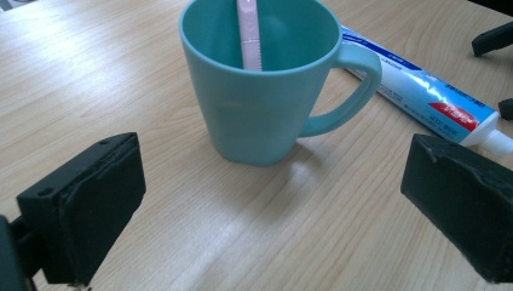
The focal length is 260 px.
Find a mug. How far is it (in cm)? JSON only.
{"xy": [266, 91], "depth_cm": 12.7}
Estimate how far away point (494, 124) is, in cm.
20.3
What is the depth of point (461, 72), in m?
0.285
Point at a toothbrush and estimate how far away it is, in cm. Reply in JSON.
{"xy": [249, 33], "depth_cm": 16.6}
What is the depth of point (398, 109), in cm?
24.9
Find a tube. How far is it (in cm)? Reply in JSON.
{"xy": [422, 96], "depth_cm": 22.3}
